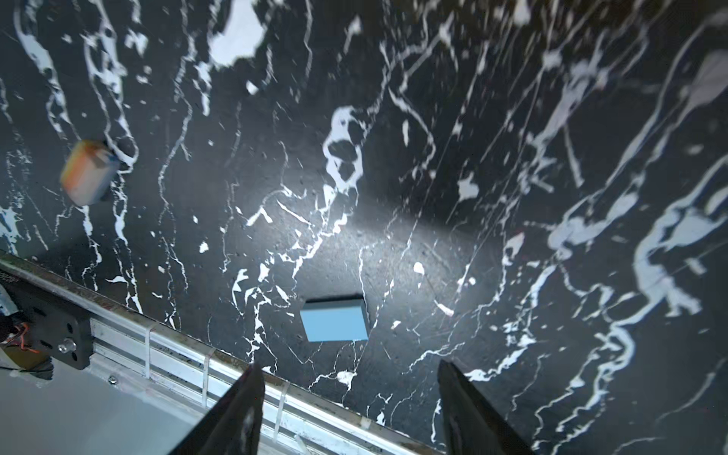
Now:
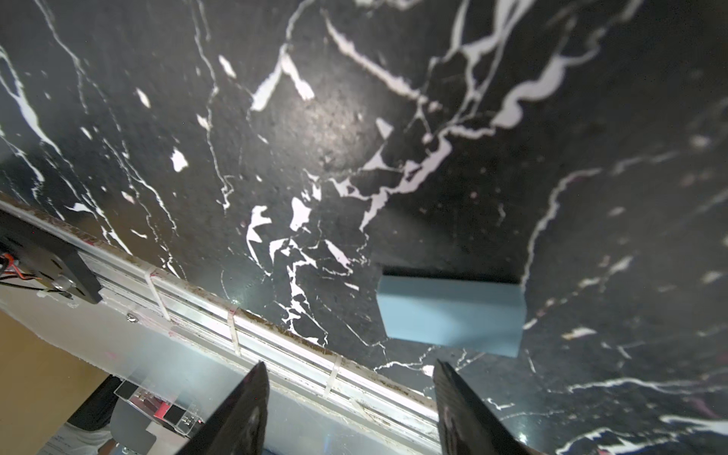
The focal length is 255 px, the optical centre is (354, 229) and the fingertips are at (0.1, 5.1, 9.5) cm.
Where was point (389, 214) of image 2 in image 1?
[304, 268]
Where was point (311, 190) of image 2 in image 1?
[270, 259]
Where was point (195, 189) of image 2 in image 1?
[208, 262]
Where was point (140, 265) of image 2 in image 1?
[142, 323]
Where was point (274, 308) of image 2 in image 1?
[241, 343]
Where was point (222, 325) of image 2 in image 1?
[197, 372]
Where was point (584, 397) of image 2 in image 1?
[418, 373]
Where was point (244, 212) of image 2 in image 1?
[234, 273]
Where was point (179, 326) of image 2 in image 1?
[155, 383]
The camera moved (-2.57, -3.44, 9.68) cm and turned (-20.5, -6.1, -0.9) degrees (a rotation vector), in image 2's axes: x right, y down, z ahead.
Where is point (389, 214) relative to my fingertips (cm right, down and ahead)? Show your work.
Match in image 1: (304, 268)
Lens distortion: small
Corrected for the turn = (304, 268) rotated by (20.5, 6.1, 0.9) degrees = (332, 175)
Disparity in x = 332 - 389 = -57 px
Pixels from centre = 332 - 354 = -22 px
Depth = (focal length * move right - pixels from centre * move ahead) / disparity = (255 * (-2.57) - (-22) * 9.68) / (-57) = (-655.35 - (-212.96)) / (-57) = -442.39 / (-57) = 7.8 cm
Right of the camera = (x - centre x) * depth / focal length = (389 - 354) * 7.8 / 255 = 1.1 cm
Down from the camera = (y - centre y) * depth / focal length = (214 - 229) * 7.8 / 255 = -0.5 cm
Offset = (right, down, depth) - fingertips = (1.1, -0.5, 7.8) - (0.1, 5.1, 9.5) = (1.0, -5.6, -1.7) cm
Between the fingers? no
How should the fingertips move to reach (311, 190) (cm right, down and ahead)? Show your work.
Match in image 1: (270, 259)
Lens distortion: small, but non-square pixels can throw off triangulation
Estimated depth ≈ 8.2 cm
Right of the camera = (x - centre x) * depth / focal length = (311 - 354) * 8.2 / 255 = -1.4 cm
Down from the camera = (y - centre y) * depth / focal length = (190 - 229) * 8.2 / 255 = -1.3 cm
Offset = (right, down, depth) - fingertips = (-1.4, -1.3, 8.2) - (0.1, 5.1, 9.5) = (-1.5, -6.4, -1.3) cm
Between the fingers? no
